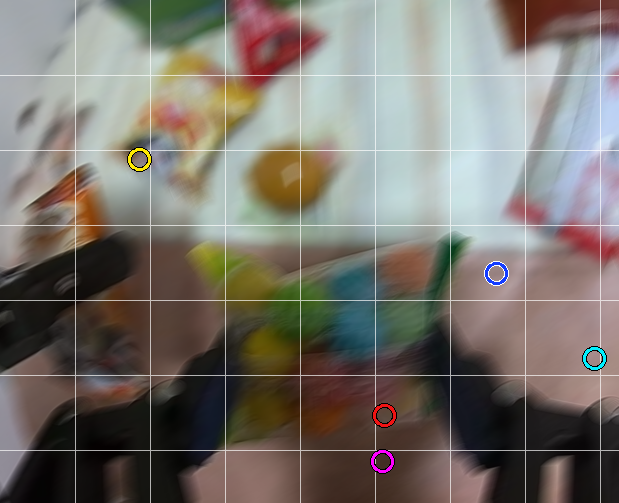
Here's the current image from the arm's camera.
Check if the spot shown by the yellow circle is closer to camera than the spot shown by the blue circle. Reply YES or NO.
NO
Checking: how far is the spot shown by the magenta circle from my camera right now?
7.0 inches
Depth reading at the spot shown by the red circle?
4.0 inches
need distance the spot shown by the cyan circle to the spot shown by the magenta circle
5.2 inches
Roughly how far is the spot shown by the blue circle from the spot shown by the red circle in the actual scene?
3.8 inches
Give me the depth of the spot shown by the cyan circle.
5.1 inches
